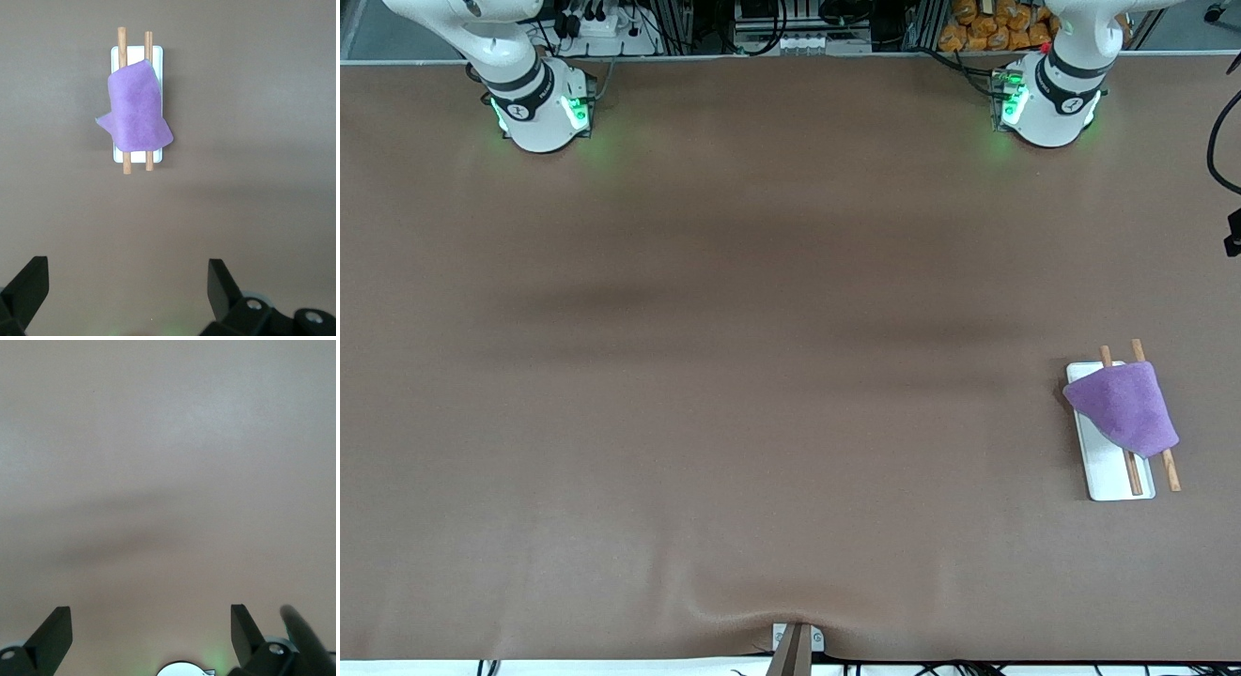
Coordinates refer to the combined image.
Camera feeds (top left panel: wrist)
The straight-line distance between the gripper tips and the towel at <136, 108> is 32.9 centimeters.
